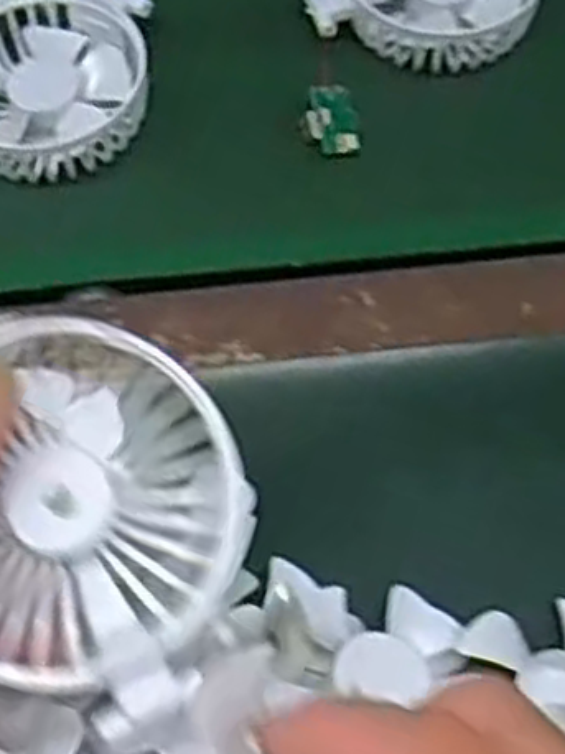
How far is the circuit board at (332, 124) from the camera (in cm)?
50.1
